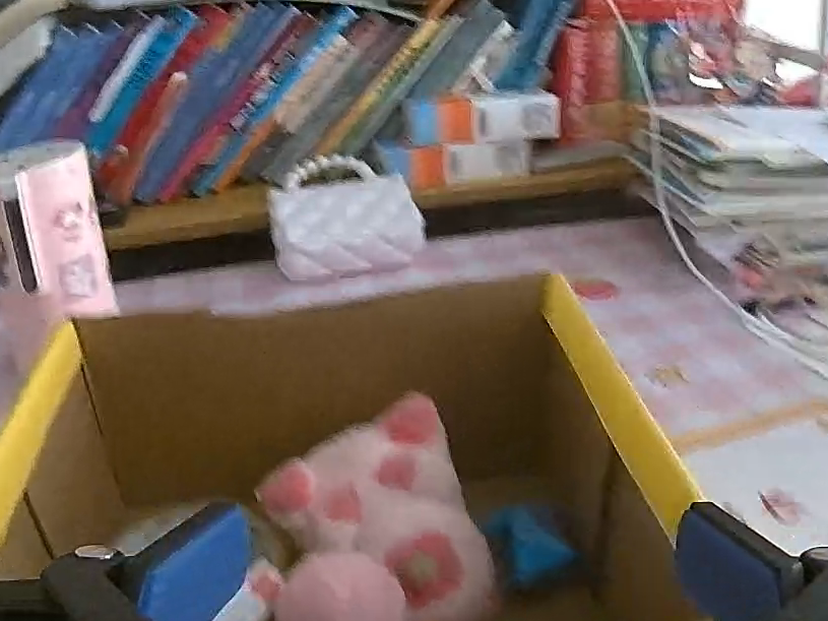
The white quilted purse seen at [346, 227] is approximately twelve centimetres in width.
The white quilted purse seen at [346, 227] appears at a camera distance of sixty-two centimetres.
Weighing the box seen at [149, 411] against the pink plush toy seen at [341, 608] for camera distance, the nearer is the pink plush toy.
